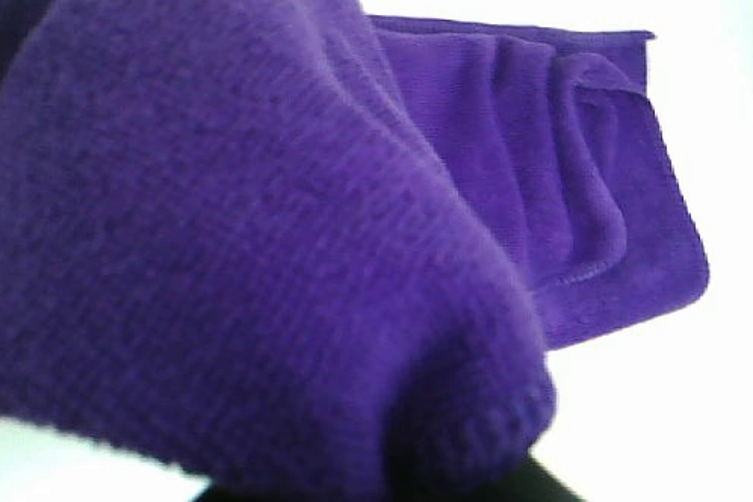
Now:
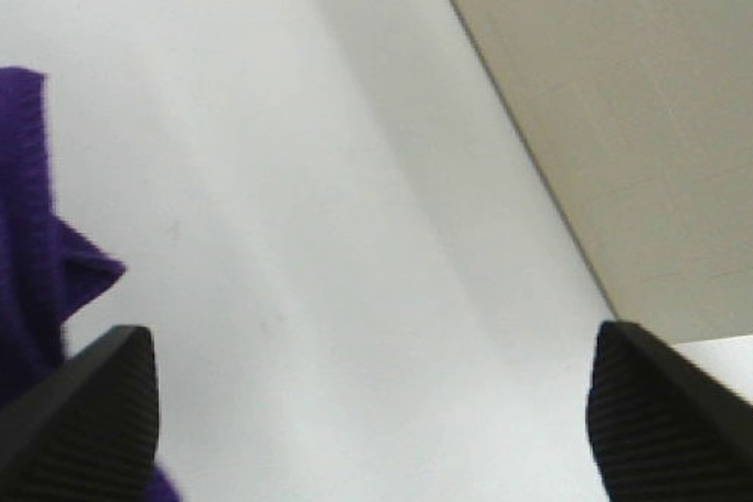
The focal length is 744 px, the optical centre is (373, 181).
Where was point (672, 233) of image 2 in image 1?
out of view
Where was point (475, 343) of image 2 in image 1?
out of view
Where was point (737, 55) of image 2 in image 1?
out of view
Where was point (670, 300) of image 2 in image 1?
out of view
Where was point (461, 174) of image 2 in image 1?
out of view
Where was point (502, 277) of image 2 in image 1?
out of view
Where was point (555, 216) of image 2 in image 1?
out of view
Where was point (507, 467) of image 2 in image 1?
out of view
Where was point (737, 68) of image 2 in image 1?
out of view
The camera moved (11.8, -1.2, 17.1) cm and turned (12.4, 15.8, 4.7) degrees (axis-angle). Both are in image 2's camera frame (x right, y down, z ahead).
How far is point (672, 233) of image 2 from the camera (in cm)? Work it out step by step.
Match in image 1: out of view, so can't triangulate
Estimated depth ≈ 31.5 cm
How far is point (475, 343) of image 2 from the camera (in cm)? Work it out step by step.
Match in image 1: out of view, so can't triangulate
Estimated depth ≈ 29.0 cm
